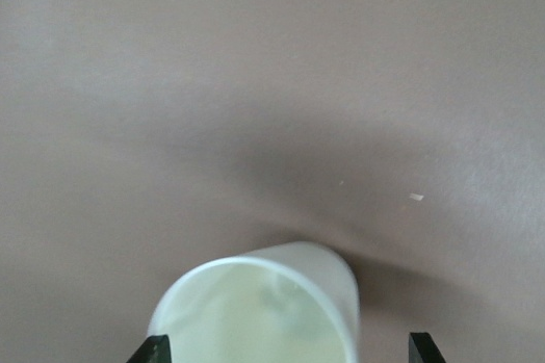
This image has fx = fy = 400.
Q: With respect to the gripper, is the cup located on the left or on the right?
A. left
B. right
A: A.
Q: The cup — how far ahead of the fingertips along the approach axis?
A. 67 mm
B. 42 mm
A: B.
